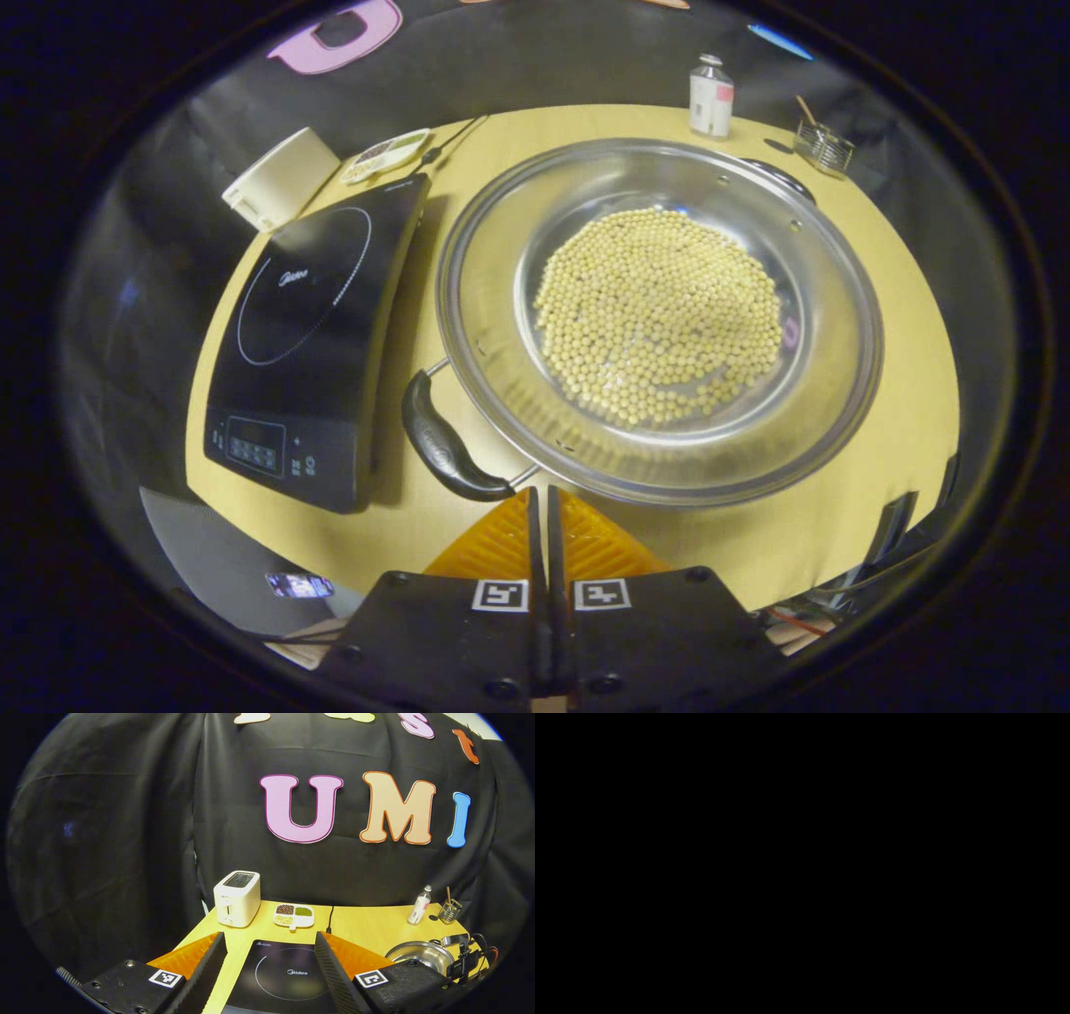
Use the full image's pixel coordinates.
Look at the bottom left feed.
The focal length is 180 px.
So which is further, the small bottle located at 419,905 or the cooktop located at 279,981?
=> The farther one is the small bottle.
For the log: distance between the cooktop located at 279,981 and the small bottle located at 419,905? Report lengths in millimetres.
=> They're about 566 millimetres apart.
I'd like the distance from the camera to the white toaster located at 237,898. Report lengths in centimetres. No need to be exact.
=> Roughly 56 centimetres from the viewpoint.
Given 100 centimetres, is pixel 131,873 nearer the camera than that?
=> Yes
